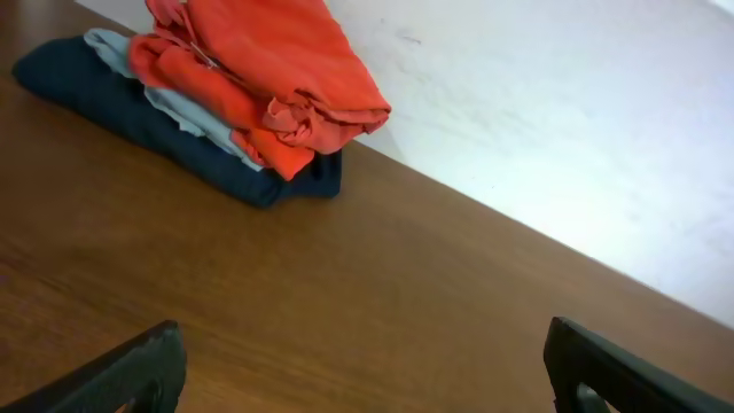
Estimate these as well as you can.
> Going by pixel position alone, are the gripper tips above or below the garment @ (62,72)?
below
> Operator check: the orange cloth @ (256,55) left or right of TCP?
left
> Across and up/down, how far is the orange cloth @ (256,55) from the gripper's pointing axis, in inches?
3.7 left / 2.0 up
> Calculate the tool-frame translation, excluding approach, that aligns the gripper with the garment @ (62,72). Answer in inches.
11.0 left / 1.4 up
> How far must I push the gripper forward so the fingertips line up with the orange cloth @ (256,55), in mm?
260
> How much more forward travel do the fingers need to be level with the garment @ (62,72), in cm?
28.4
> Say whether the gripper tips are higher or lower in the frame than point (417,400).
higher
